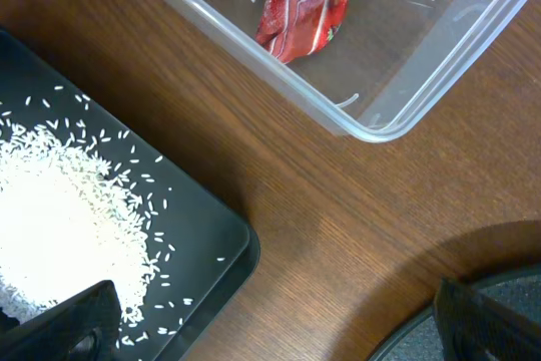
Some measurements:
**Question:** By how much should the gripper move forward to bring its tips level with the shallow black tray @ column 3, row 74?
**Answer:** 0.174 m

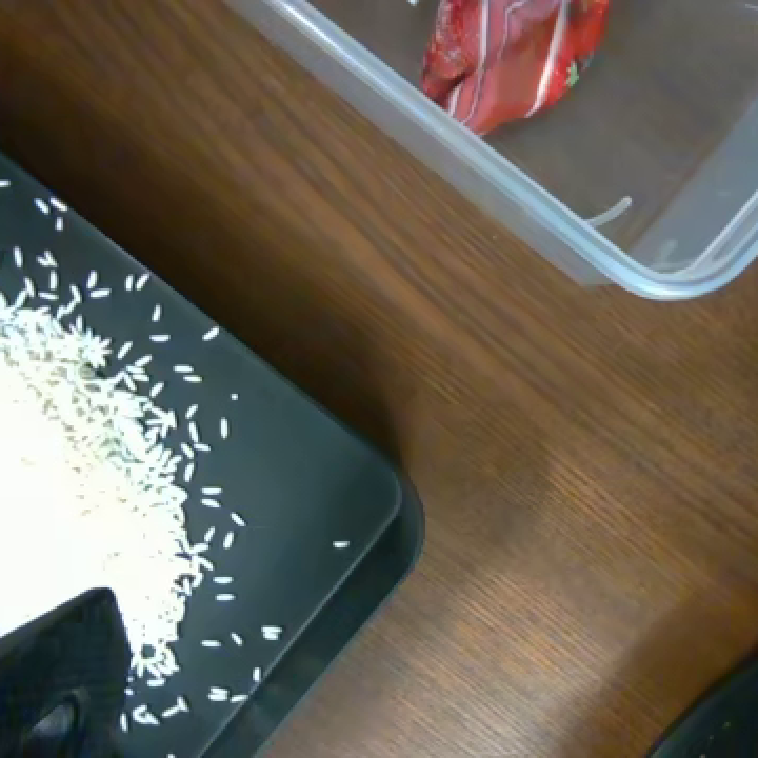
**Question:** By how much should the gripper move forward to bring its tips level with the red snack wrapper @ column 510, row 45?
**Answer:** 0.170 m

